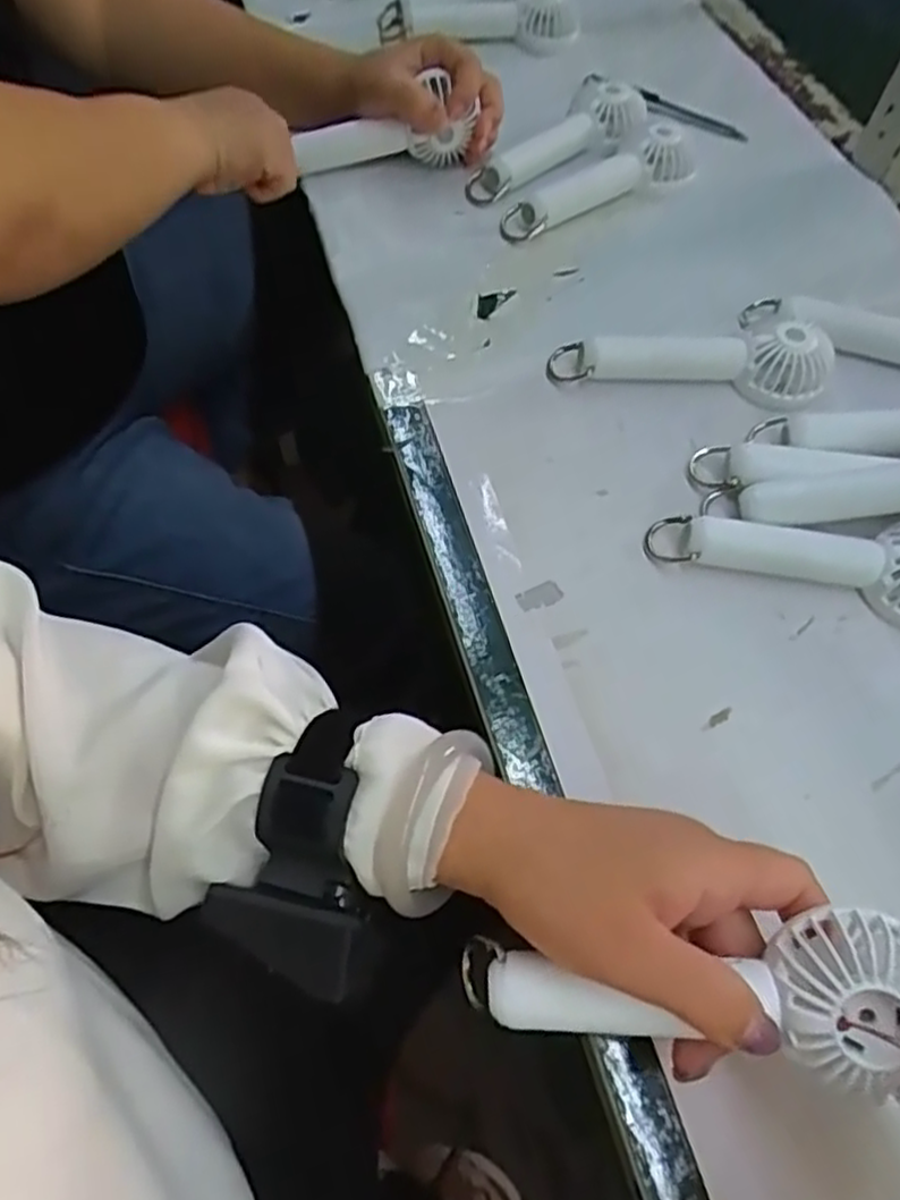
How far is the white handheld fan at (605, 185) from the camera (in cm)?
54.6
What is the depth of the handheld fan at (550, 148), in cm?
56.5
